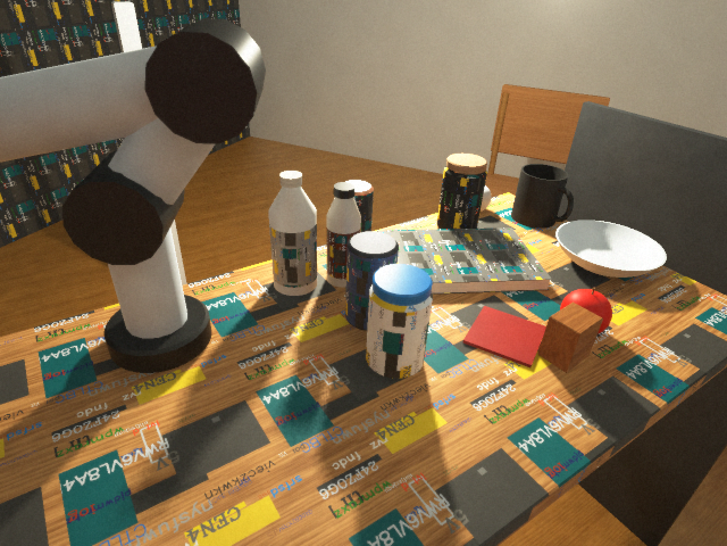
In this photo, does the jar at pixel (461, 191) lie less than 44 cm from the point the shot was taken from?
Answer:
no
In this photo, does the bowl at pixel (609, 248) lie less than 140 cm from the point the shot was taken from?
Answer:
yes
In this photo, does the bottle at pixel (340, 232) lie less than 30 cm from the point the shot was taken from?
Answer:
no
